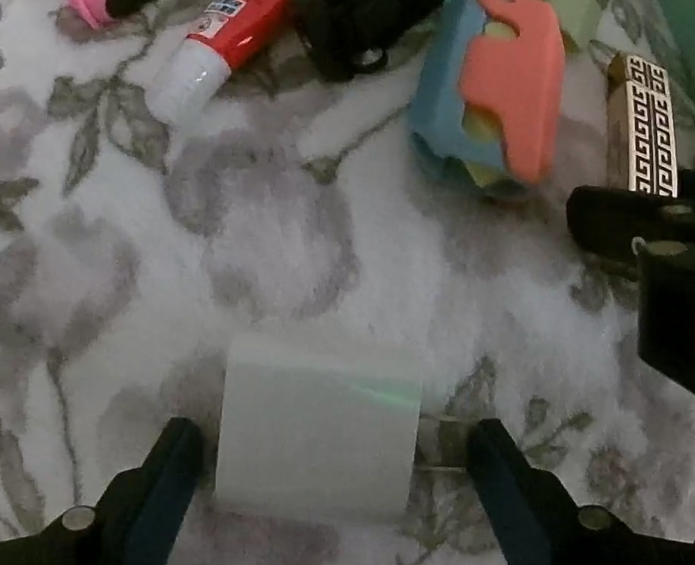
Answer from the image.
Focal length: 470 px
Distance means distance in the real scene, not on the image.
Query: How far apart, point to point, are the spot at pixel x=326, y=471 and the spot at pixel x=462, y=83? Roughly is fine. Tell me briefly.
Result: It's about 103 mm.
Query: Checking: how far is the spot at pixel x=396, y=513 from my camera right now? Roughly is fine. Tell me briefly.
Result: Depth: 92 mm.
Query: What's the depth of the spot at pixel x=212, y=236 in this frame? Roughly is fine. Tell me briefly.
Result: Depth: 127 mm.
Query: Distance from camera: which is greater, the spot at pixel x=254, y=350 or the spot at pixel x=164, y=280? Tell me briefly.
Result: The spot at pixel x=164, y=280.
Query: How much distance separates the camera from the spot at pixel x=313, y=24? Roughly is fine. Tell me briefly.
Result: It's 113 mm away.
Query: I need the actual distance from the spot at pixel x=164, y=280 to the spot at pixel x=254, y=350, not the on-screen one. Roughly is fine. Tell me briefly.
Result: Close to 45 mm.
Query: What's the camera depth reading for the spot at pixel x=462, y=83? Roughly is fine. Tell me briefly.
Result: 116 mm or so.
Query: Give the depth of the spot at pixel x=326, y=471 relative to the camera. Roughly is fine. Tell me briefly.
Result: Looks like 92 mm.
